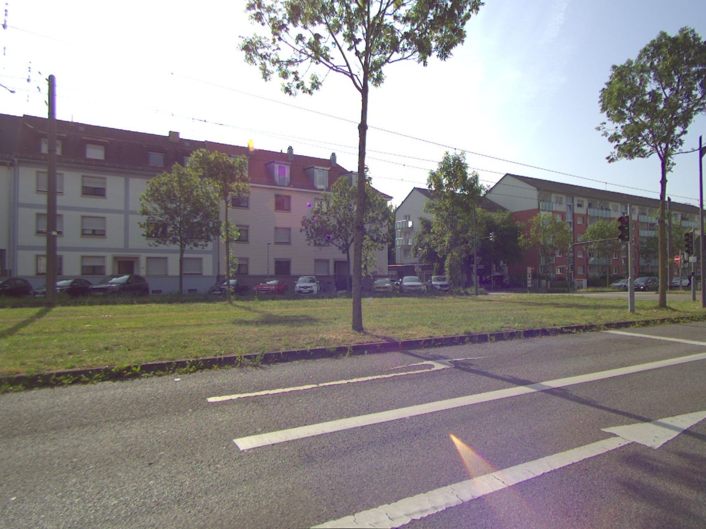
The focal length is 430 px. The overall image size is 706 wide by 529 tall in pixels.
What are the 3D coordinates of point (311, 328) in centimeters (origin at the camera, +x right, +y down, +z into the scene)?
(-87, 130, 920)

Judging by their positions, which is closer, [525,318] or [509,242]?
[525,318]

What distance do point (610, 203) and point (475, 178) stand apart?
64.5 m

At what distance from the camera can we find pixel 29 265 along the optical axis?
32.1m

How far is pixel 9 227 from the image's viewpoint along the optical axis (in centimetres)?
3148

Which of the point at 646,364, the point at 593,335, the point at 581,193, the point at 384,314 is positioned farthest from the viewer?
the point at 581,193

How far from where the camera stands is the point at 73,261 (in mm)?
33459

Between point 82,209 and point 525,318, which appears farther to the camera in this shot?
point 82,209

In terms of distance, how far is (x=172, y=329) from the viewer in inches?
365

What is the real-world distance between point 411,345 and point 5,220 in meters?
35.3

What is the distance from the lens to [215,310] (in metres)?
14.3

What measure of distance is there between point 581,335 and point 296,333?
6.42 meters

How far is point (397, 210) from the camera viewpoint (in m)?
71.1

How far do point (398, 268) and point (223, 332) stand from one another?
209 feet

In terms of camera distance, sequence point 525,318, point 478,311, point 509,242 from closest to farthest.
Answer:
point 525,318, point 478,311, point 509,242

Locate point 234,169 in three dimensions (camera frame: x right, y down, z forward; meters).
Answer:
(-5.13, -3.96, 18.80)

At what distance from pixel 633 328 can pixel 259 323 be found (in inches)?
371

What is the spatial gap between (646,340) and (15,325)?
14058mm

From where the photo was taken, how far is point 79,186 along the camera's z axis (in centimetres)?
3375

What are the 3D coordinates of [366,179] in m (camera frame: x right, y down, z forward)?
(0.30, -1.81, 9.63)

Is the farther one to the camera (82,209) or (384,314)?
(82,209)

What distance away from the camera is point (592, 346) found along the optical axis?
8.35 meters

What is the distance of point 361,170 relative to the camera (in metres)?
9.58
